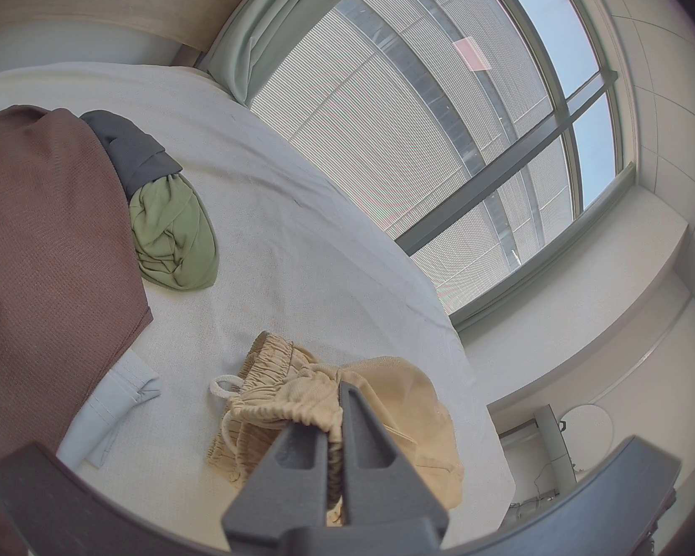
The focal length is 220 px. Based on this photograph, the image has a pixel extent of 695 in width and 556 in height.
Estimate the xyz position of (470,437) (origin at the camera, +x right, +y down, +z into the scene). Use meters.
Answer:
(0.366, 0.463, 0.501)

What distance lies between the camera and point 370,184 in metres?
1.25

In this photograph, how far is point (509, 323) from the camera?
1.70 meters

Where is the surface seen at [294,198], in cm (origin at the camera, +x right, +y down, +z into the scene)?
(-13.3, -20.3, 52.0)

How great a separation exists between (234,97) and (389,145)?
0.83 meters

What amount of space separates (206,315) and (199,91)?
2.486 ft

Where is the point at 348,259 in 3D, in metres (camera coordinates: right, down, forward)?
(0.004, -0.047, 0.559)

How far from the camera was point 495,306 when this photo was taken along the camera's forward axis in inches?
69.52

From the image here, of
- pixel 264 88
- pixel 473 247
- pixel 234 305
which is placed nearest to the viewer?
pixel 234 305

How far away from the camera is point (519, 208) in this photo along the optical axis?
138.2 centimetres

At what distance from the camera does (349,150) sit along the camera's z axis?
108.5 centimetres

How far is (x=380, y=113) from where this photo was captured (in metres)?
0.97

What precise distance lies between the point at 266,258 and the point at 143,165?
203 mm

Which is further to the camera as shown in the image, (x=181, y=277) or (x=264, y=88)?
(x=264, y=88)

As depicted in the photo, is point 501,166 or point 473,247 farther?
point 473,247

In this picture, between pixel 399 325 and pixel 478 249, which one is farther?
pixel 478 249

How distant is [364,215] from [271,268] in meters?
0.88

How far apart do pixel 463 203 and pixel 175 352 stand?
5.089ft

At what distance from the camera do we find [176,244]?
17.3 centimetres

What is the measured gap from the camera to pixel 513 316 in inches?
66.60

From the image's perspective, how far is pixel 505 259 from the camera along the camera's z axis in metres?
1.69

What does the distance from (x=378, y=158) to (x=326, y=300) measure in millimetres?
1079

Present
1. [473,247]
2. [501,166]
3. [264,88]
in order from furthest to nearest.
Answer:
[473,247]
[501,166]
[264,88]
